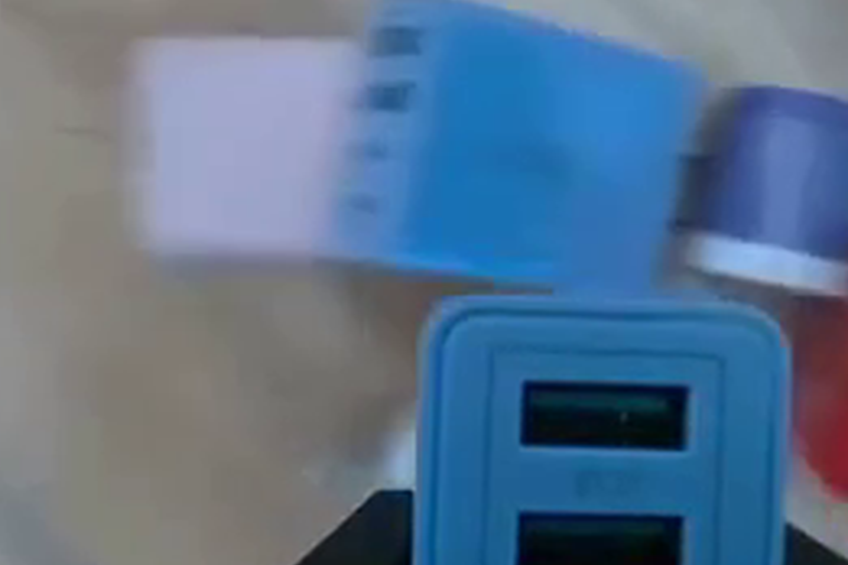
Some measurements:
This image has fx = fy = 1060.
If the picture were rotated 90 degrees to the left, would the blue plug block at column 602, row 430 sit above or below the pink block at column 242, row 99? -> Above
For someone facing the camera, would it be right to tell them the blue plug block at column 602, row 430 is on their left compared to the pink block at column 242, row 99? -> Yes
